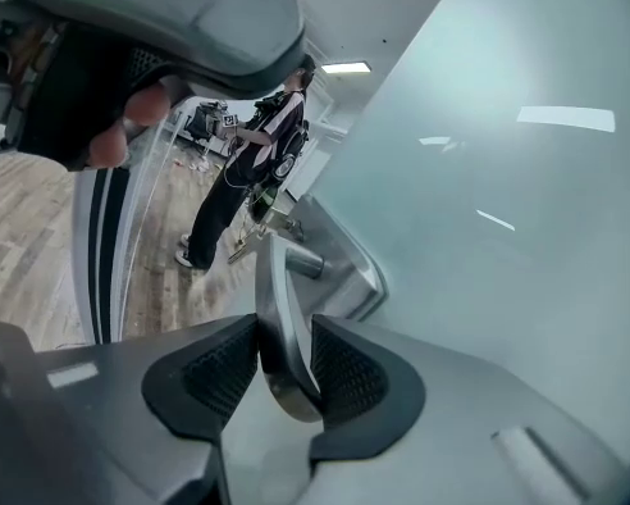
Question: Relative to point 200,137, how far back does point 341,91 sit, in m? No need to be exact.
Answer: 0.7 metres.

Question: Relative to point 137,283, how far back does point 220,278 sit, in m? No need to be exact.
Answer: 0.5 metres.

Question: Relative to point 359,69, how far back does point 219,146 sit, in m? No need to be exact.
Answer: 0.9 metres.

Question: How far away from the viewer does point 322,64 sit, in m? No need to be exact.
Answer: 2.7 metres.

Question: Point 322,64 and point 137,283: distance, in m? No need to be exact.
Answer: 4.4 metres.

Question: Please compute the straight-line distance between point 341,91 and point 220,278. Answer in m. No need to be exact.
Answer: 4.5 metres.

